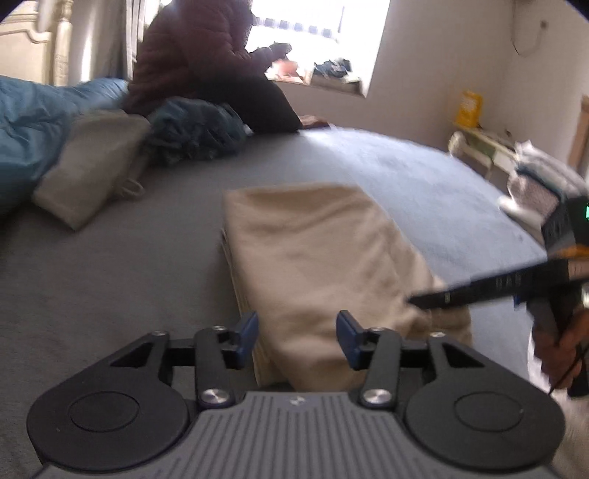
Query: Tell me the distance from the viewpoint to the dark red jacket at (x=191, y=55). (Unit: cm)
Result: Approximately 56.8cm.
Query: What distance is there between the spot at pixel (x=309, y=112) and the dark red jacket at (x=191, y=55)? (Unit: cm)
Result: Approximately 120.6cm.
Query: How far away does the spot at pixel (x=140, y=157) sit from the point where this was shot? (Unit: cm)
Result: Approximately 42.6cm.
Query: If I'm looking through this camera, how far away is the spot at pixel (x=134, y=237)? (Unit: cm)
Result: Approximately 30.2cm.
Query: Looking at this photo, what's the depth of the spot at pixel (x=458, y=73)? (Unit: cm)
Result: Approximately 147.6cm.
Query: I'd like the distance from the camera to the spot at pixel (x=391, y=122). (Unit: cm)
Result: Approximately 170.6cm.
